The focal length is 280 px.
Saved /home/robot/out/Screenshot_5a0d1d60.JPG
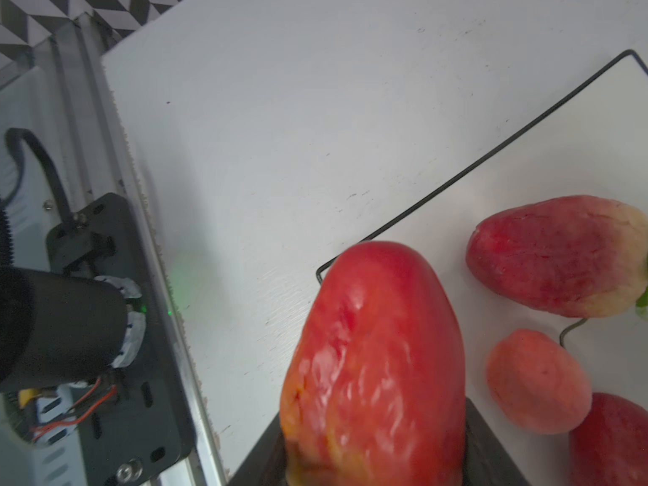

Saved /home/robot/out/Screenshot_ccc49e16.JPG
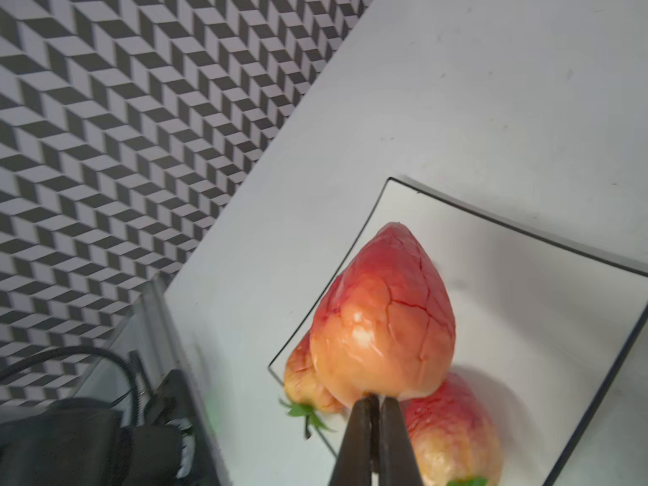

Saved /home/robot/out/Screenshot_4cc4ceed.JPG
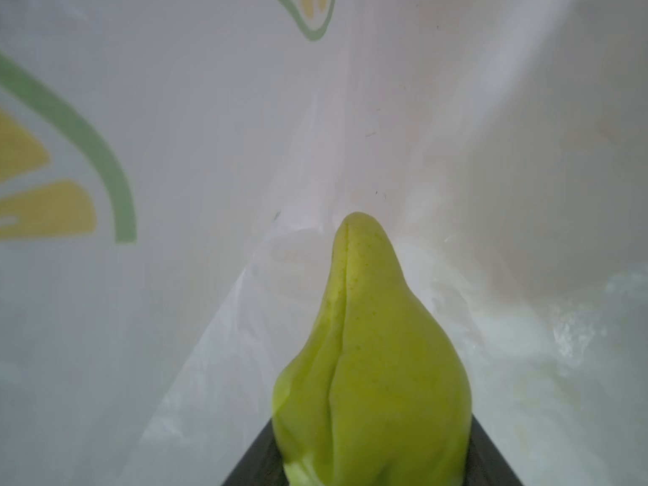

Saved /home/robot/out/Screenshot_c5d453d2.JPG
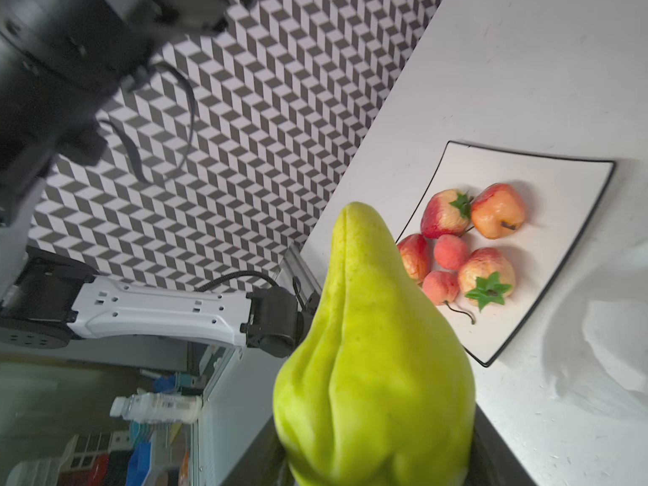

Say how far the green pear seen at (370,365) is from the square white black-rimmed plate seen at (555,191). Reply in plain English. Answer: Approximately 31.8cm.
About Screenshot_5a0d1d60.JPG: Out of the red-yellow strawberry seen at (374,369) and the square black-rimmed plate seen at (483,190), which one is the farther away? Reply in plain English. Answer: That would be the square black-rimmed plate.
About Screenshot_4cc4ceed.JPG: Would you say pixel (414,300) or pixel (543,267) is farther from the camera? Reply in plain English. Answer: Looks like pixel (543,267).
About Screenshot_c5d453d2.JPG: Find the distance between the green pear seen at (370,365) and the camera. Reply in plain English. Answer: 6.5cm or so.
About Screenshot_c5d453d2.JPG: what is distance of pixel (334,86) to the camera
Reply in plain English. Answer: Somewhere near 64.1cm.
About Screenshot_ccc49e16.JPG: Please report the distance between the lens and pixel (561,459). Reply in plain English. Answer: Roughly 14.4cm.
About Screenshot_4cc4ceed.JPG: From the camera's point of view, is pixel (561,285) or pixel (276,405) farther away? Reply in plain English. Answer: Pixel (561,285) is the more distant one.
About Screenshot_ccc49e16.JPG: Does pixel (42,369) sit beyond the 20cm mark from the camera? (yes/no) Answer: Yes
